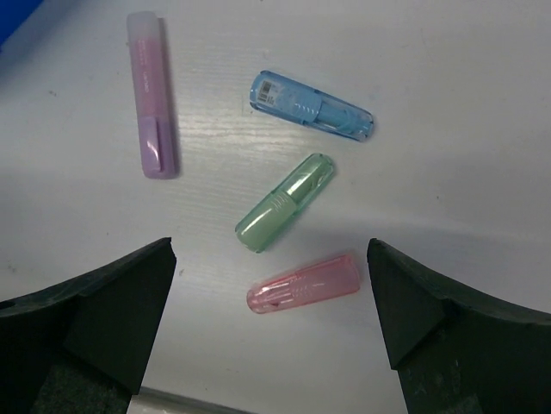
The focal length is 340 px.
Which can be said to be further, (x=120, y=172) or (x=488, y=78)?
(x=120, y=172)

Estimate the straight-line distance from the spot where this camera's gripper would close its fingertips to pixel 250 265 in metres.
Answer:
0.111

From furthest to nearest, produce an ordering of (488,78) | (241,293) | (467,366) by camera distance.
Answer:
(241,293) > (488,78) > (467,366)

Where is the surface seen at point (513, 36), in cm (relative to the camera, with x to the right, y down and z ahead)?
(14.2, -10.3, 20.6)

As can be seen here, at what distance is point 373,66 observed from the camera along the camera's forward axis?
0.223 meters

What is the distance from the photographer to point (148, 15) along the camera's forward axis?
24.1 centimetres

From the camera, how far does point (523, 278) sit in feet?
0.725

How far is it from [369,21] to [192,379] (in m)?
0.300

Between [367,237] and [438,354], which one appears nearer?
[438,354]

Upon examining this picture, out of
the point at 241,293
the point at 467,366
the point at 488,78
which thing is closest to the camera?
the point at 467,366

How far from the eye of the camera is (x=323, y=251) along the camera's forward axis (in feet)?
0.799

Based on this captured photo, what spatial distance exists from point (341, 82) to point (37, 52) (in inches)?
9.52

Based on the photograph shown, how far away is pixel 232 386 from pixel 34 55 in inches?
12.18

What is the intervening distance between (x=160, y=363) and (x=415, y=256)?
0.727 feet

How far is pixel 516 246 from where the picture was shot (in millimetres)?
220

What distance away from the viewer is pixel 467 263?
22.7cm

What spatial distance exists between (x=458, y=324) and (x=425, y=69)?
0.630ft

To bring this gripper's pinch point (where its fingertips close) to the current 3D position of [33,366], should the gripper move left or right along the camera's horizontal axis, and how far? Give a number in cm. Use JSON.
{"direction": "left", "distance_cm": 4.4}

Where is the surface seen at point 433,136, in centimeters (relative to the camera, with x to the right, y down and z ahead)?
(9.9, -4.5, 22.1)

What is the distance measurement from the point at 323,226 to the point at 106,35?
0.218 m

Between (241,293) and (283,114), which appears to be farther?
(241,293)

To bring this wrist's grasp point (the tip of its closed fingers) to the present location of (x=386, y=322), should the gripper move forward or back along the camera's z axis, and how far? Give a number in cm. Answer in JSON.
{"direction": "back", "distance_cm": 2.7}

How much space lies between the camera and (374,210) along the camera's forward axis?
0.234 metres

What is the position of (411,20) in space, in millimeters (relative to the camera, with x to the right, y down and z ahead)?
(83, -119, 216)

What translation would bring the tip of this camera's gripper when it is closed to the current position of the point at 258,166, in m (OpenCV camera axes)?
(-0.012, -0.046, 0.096)

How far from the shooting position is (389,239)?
0.234 m

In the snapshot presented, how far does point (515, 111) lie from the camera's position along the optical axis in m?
0.211
